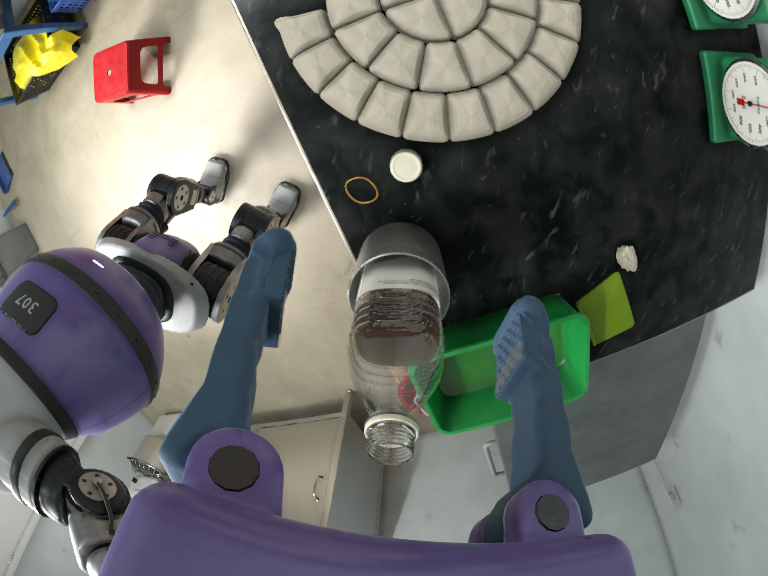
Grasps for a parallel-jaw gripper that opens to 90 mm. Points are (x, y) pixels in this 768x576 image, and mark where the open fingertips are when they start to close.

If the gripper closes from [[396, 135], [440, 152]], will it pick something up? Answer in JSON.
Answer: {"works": false, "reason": "slips"}

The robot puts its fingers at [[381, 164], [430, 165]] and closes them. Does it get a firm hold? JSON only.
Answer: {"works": true}

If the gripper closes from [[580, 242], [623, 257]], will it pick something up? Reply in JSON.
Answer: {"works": false, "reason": "finger_hits_object"}

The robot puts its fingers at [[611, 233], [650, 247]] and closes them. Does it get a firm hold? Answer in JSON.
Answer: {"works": false, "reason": "slips"}

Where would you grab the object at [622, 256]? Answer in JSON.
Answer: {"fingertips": [[611, 264], [637, 249]]}

